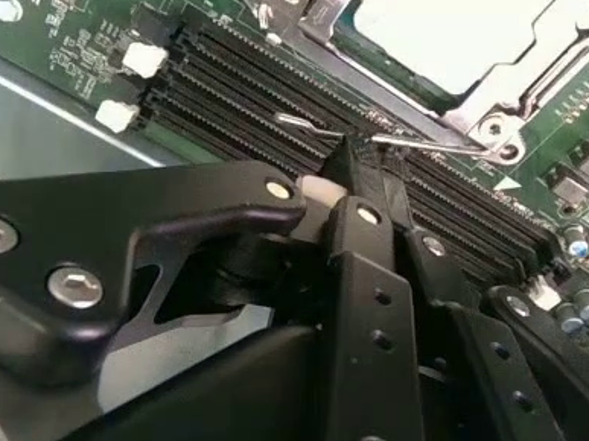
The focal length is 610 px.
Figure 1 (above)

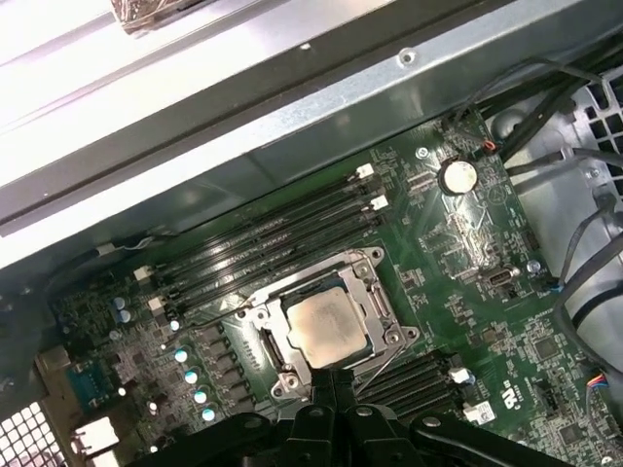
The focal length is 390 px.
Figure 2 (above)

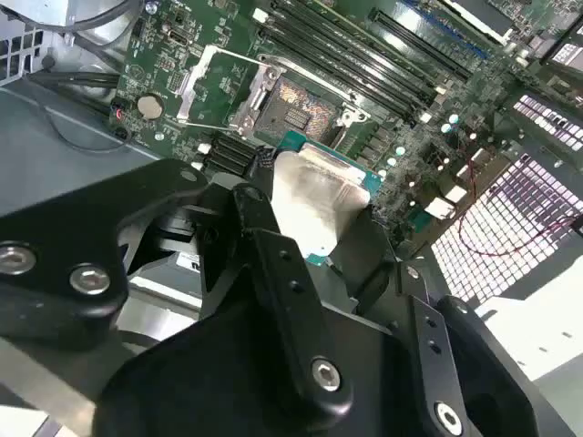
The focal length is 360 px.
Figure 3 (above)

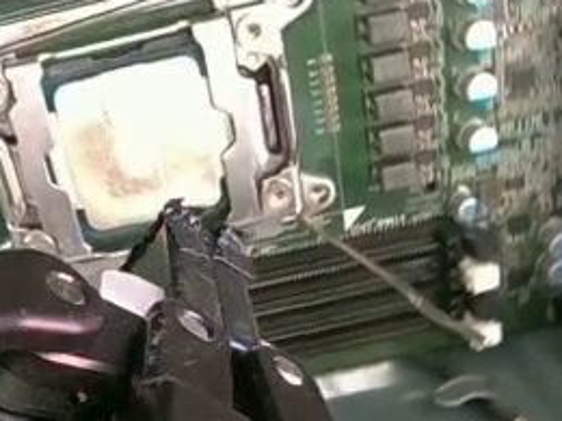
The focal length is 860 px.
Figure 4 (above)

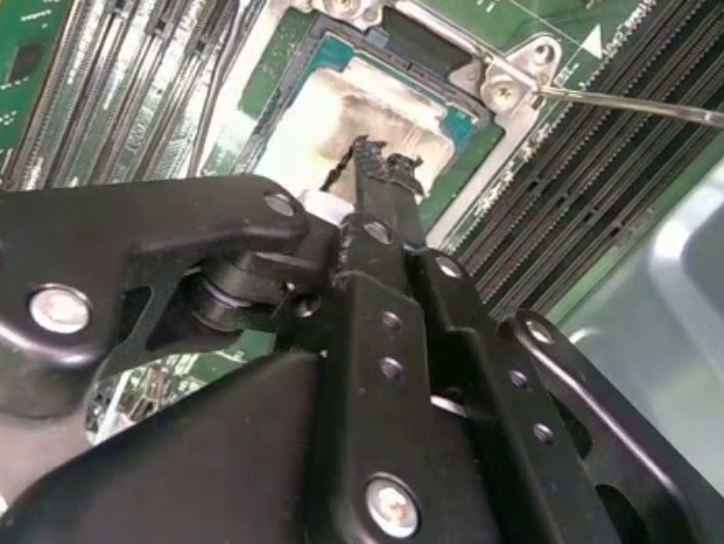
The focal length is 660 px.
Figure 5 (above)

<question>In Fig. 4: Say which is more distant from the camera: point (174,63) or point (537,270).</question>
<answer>point (537,270)</answer>
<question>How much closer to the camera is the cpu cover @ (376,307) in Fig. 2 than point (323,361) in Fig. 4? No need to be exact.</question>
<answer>0.04 m</answer>
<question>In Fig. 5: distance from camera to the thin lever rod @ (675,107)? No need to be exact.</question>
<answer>0.12 m</answer>
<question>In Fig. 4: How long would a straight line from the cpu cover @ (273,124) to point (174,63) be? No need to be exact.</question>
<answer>0.03 m</answer>
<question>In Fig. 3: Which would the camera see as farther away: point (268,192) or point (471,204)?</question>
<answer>point (471,204)</answer>
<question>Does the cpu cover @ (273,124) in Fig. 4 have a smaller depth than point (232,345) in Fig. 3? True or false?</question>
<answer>false</answer>
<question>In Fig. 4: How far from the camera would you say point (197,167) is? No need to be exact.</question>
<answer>0.24 m</answer>
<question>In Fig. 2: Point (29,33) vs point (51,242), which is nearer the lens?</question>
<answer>point (51,242)</answer>
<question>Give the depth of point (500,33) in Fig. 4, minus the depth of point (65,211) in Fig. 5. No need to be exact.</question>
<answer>0.17 m</answer>
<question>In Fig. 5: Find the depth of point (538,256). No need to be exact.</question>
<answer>0.20 m</answer>
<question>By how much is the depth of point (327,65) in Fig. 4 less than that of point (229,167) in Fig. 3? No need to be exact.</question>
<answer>0.09 m</answer>
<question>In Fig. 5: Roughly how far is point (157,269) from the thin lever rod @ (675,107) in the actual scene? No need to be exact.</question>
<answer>0.10 m</answer>
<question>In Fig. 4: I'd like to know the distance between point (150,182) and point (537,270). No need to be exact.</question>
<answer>0.12 m</answer>
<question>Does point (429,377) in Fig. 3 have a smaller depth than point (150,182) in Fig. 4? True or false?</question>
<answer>true</answer>
